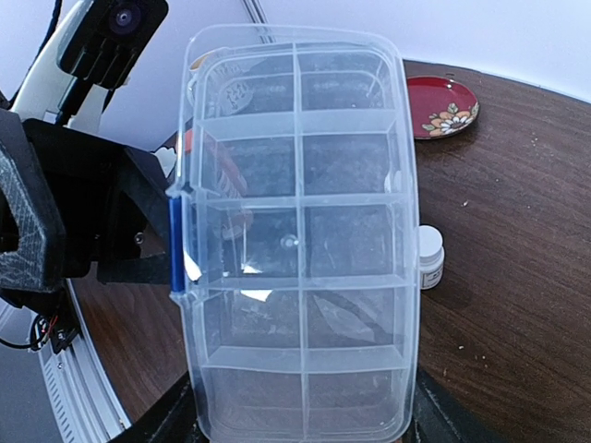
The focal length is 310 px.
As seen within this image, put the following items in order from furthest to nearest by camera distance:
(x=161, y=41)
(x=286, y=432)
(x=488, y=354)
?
(x=161, y=41) → (x=488, y=354) → (x=286, y=432)

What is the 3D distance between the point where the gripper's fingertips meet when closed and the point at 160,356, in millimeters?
286

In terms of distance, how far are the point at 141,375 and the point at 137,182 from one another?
0.28 metres

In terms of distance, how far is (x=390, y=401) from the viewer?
8.0 centimetres

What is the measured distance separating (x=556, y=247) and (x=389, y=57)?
0.28 m

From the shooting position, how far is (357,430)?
0.257 ft

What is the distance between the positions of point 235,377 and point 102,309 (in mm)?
412

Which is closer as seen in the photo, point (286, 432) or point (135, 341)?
point (286, 432)

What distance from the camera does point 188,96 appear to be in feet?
0.29

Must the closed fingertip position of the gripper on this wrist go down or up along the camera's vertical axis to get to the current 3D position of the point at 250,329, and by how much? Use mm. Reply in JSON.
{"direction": "up", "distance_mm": 23}

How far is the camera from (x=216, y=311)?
86 millimetres

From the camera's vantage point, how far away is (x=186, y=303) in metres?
0.08

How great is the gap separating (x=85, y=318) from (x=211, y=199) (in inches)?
17.67

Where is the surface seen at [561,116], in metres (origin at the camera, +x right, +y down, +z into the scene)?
(0.372, -0.146, 0.320)

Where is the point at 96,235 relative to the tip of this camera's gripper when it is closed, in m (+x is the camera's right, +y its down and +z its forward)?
(-0.103, -0.046, 0.042)

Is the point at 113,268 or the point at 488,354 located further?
the point at 488,354

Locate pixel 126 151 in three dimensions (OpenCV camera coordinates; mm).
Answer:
(-82, -32, 131)

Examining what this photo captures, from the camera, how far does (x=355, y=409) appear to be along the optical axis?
0.261ft

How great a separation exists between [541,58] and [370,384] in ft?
1.80

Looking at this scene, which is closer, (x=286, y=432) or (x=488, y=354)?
(x=286, y=432)

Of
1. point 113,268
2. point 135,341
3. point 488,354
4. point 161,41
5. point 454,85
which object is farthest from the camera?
point 161,41

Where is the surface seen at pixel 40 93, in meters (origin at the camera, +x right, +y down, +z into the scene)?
(-0.118, -0.057, 0.100)

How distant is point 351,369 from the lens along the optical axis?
8.1 cm

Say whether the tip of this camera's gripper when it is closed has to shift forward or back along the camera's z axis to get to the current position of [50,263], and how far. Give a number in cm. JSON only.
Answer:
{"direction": "back", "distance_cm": 3.8}

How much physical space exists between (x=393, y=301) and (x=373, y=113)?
5.5 cm

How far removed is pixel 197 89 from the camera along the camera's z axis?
3.44 inches

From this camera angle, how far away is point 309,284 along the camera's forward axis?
85mm
